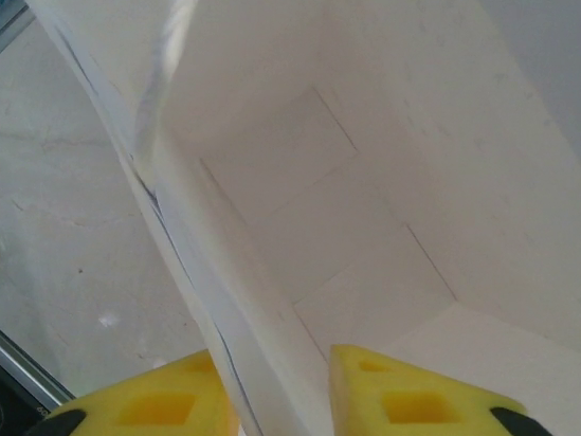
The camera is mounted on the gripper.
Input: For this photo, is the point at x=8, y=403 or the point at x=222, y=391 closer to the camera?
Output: point at x=222, y=391
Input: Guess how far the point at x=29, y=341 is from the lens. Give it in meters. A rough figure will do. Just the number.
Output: 0.32
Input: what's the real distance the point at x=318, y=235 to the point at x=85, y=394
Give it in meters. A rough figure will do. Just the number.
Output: 0.22
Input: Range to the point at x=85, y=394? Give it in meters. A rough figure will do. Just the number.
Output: 0.32
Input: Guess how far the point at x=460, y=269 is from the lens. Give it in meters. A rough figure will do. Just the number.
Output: 0.30
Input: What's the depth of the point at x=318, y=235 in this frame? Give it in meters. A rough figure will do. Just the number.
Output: 0.34
